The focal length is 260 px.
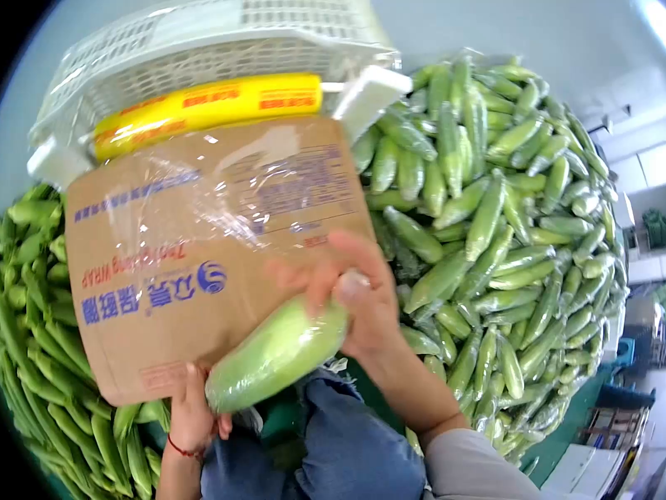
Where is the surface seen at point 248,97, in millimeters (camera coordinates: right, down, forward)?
(-139, -236, 337)

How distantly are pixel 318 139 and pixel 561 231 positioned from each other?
2.295ft

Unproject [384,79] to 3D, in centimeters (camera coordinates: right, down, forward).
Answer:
(6.0, -22.3, 27.7)

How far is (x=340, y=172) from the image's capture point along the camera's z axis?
1.232 feet

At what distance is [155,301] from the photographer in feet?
0.87

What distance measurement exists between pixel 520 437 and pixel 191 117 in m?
1.38

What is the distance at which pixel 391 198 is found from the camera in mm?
564

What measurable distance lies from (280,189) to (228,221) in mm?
82

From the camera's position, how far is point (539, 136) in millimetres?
529

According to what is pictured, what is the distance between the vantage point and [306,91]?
14.61 inches

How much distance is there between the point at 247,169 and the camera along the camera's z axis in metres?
0.33

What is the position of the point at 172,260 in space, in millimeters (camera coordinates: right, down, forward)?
(-207, 14, 283)

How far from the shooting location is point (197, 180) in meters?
0.30

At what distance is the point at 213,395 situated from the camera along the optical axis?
207 mm

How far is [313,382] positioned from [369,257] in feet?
0.81

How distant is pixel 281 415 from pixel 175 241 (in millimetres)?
477

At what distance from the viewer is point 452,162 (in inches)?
20.83

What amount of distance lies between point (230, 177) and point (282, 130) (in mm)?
106
